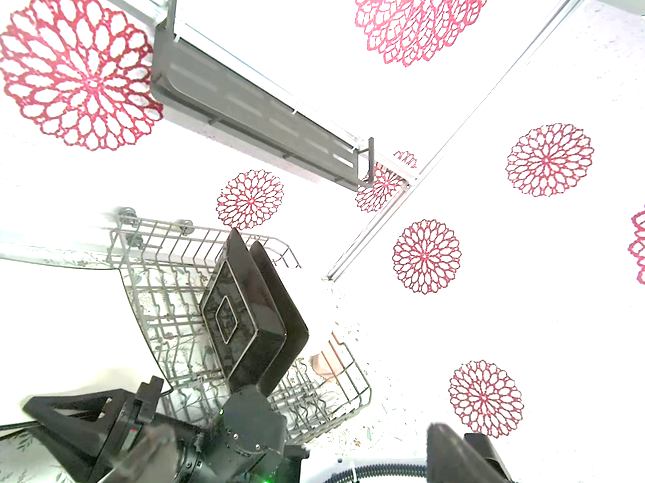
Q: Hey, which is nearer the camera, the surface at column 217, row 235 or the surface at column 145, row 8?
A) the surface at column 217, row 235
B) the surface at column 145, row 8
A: B)
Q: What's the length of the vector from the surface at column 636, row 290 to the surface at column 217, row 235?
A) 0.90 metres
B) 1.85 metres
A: A)
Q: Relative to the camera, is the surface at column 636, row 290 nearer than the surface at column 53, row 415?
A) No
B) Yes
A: A)
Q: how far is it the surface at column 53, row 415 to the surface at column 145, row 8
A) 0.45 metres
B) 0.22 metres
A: A)
